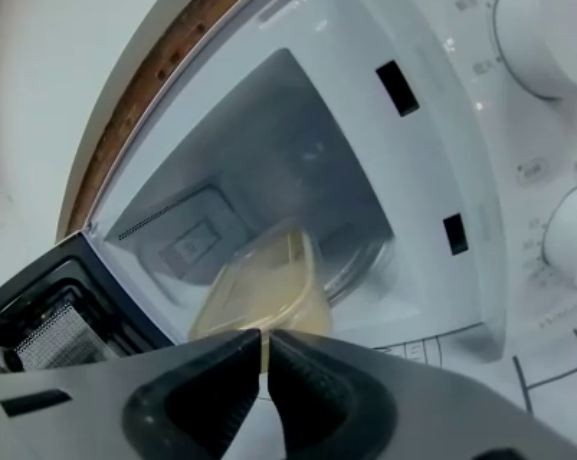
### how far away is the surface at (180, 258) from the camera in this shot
About 32.9 centimetres

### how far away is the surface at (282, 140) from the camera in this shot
About 36.2 centimetres

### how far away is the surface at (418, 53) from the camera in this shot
About 6.7 centimetres

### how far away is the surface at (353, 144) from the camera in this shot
About 9.8 centimetres

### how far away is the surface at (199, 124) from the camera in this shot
About 11.2 centimetres

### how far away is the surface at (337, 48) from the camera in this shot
About 7.9 centimetres

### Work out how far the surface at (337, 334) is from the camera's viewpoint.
About 16.9 centimetres

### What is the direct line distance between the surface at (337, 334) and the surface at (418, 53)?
About 18.5 centimetres

